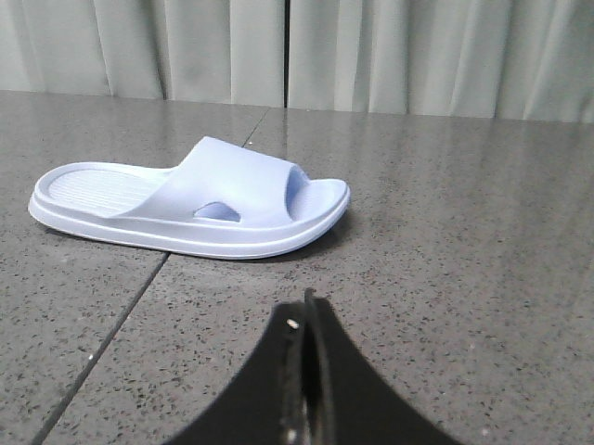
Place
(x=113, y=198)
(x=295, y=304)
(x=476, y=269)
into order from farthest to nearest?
(x=113, y=198) → (x=476, y=269) → (x=295, y=304)

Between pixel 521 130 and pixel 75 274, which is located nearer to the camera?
pixel 75 274

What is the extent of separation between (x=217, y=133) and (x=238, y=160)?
258 mm

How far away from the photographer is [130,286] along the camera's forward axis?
277 mm

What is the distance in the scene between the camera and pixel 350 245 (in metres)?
0.333

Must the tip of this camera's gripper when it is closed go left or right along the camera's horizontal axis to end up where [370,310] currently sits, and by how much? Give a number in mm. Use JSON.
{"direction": "right", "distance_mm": 41}

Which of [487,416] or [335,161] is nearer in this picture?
[487,416]

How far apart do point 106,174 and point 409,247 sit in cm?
24.4

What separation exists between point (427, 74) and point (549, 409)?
581 millimetres

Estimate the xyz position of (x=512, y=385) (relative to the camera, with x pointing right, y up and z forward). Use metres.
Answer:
(0.103, -0.081, 0.216)

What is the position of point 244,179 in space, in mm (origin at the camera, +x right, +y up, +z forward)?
(-35, 23, 319)

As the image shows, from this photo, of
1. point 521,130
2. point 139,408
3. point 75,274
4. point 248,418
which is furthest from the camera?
point 521,130

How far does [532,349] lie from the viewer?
239 mm

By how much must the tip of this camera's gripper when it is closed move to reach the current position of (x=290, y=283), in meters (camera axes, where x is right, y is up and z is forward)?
(-0.006, -0.013, 0.170)

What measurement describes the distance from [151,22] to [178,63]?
0.070 m

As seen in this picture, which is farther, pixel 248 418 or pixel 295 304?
pixel 295 304

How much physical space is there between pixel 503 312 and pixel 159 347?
192mm

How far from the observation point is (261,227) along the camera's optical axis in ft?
0.994

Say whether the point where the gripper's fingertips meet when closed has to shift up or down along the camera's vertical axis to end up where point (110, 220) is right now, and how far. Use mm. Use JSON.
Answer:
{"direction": "up", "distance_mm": 26}

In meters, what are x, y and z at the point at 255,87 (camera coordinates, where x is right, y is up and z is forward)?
(-0.062, 0.200, 0.736)

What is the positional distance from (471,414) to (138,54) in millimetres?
702

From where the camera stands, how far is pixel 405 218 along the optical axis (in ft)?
1.233

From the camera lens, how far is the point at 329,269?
30.2cm

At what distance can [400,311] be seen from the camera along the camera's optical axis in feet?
0.866

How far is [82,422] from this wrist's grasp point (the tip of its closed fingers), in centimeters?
12.9

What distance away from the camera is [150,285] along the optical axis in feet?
0.918

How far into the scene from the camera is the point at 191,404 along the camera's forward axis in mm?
200
